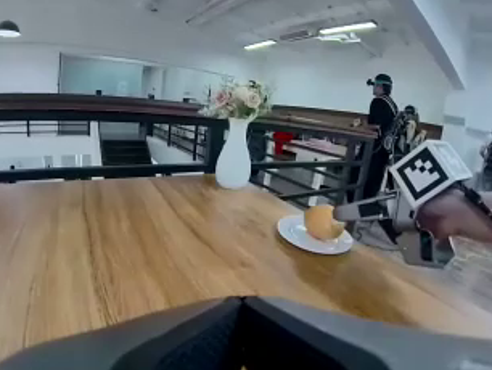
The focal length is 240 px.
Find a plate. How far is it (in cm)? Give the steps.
Pixel: (290, 226)
Opposite edges: (278, 222), (348, 250)
Size in the image = sqrt((348 - 278)^2 + (250 - 222)^2) = 75 px
True size ≈ 15.5 cm
Distance = focal length * true size / size in the image = 240 * 15.5 / 75 = 49.6 cm
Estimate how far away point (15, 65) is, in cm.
460.2
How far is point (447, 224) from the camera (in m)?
0.261
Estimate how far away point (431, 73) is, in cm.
379.2
